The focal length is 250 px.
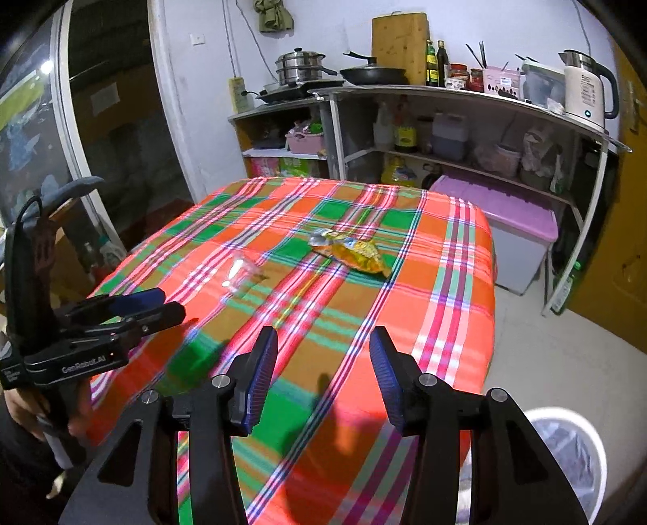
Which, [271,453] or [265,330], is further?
[271,453]

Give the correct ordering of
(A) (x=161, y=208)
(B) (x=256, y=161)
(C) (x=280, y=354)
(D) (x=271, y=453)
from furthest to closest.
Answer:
(A) (x=161, y=208)
(B) (x=256, y=161)
(C) (x=280, y=354)
(D) (x=271, y=453)

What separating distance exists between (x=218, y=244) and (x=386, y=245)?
0.822 feet

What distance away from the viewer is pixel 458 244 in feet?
0.947

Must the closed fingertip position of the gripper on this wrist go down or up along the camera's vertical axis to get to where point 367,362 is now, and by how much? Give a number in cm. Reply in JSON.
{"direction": "down", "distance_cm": 3.8}

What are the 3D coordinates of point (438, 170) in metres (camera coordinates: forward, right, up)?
(1.025, 0.554, 0.481)

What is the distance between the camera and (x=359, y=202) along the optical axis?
40.7 cm

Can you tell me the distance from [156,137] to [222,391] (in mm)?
3209

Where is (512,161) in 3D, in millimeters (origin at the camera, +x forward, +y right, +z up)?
(713, 776, 448)

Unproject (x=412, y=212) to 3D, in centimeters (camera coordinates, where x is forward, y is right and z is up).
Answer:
(35.5, 13.8, 9.0)

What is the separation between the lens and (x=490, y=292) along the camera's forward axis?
0.758ft

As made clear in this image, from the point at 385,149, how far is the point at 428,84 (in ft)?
1.331

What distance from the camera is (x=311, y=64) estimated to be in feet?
3.015

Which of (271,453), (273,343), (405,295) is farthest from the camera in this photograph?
(405,295)

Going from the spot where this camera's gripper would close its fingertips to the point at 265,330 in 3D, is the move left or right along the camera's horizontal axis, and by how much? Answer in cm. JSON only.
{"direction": "left", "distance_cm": 2.8}

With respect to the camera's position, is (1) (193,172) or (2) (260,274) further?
(1) (193,172)

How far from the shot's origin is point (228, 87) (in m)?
1.061

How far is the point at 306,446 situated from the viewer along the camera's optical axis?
0.476ft

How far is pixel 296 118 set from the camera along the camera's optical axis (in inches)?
44.70

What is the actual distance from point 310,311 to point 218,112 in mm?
1422

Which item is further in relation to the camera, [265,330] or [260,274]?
[260,274]

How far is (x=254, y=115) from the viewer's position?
1226 millimetres

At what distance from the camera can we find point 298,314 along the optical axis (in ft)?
0.797

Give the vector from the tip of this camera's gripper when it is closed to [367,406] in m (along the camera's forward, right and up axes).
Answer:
(0.035, 0.033, -0.064)

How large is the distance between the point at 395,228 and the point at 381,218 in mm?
33

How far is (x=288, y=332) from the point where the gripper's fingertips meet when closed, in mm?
106

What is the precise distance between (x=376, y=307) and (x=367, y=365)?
0.207ft
